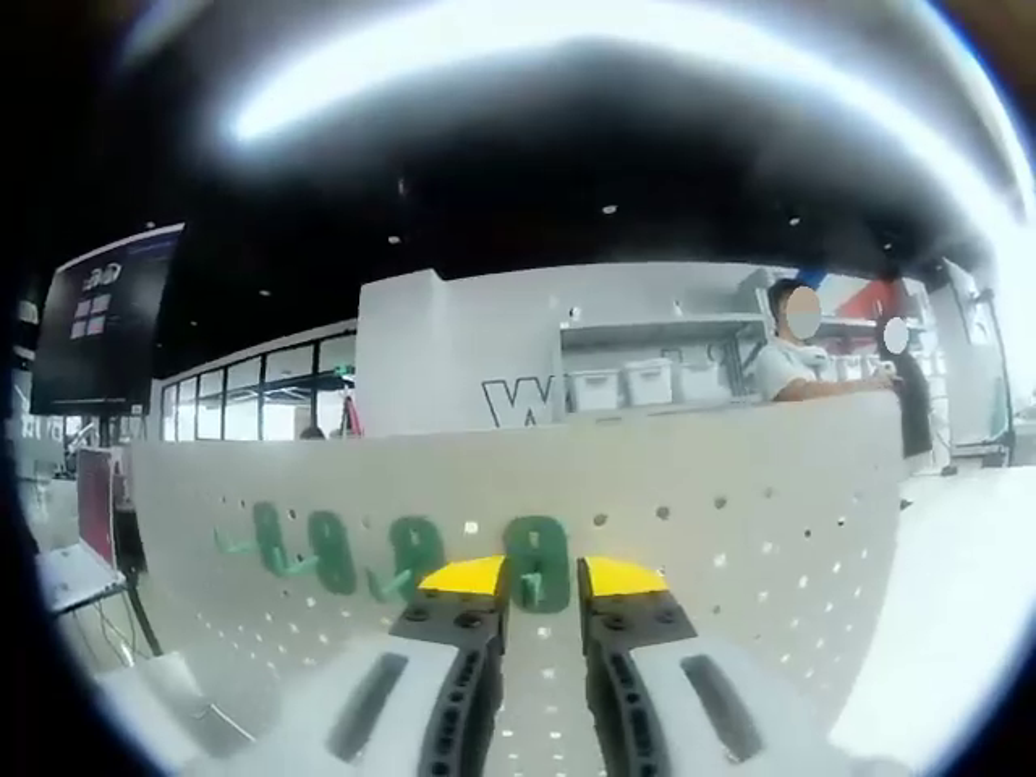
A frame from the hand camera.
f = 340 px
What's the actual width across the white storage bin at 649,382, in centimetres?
Roughly 26.6 cm
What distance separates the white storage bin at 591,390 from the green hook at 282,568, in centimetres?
Roughly 194.8 cm
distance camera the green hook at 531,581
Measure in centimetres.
Roughly 16.3 cm
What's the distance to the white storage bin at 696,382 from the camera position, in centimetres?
Roughly 194.4 cm
